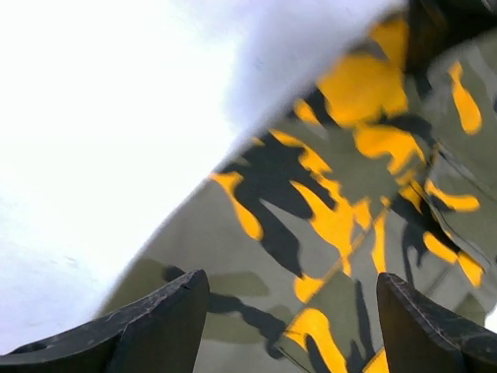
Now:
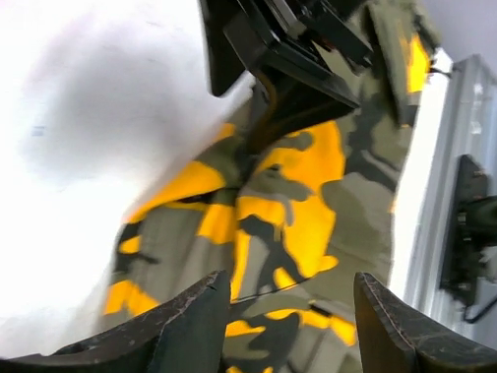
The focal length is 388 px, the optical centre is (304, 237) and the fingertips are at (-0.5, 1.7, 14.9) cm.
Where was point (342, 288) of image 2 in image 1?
[479, 232]
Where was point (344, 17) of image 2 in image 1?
out of view
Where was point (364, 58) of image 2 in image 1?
out of view
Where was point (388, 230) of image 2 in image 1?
out of view
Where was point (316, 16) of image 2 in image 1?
out of view
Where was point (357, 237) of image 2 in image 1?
out of view
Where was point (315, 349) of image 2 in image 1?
[438, 281]
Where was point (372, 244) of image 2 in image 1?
out of view
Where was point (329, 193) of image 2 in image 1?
[481, 127]
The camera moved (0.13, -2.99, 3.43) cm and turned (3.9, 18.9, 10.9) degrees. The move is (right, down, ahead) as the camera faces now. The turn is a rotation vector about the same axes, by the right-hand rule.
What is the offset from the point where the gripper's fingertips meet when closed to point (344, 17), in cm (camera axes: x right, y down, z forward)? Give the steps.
Same point in image 1: out of view, so can't triangulate
Depth by eye ~ 17.6 cm
Right of the camera = (x - centre x) * depth / focal length = (344 - 304) * 17.6 / 388 = 1.8 cm
Down from the camera = (y - centre y) * depth / focal length = (17 - 237) * 17.6 / 388 = -10.0 cm
Offset = (right, down, depth) - fingertips = (1.8, -10.0, 17.6) - (-0.5, 1.7, 14.9) = (2.3, -11.7, 2.7) cm
Between the fingers? no
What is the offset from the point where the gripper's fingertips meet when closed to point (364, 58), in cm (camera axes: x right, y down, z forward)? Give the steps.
Same point in image 1: out of view, so can't triangulate
Depth by eye ~ 20.1 cm
Right of the camera = (x - centre x) * depth / focal length = (364 - 304) * 20.1 / 388 = 3.1 cm
Down from the camera = (y - centre y) * depth / focal length = (58 - 237) * 20.1 / 388 = -9.3 cm
Offset = (right, down, depth) - fingertips = (3.1, -9.3, 20.1) - (-0.5, 1.7, 14.9) = (3.6, -11.0, 5.2) cm
Between the fingers? no
